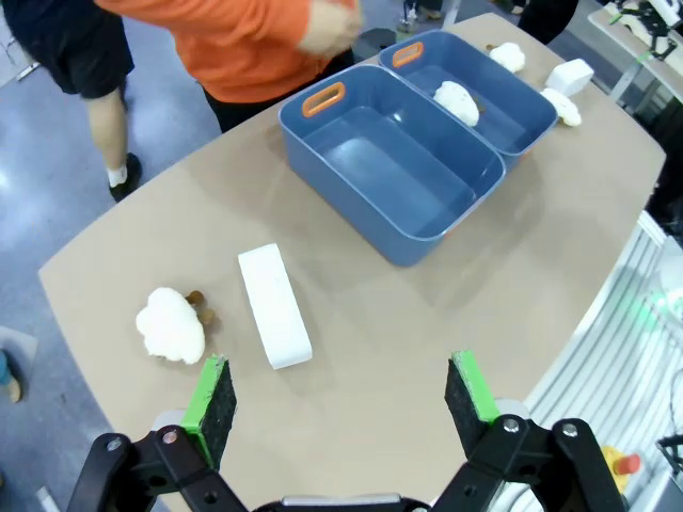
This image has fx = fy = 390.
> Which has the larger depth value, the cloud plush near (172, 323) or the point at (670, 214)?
the point at (670, 214)
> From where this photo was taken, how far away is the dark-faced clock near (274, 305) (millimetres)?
408mm
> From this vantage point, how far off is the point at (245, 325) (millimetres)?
466mm
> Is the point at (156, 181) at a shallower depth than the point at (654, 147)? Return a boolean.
true
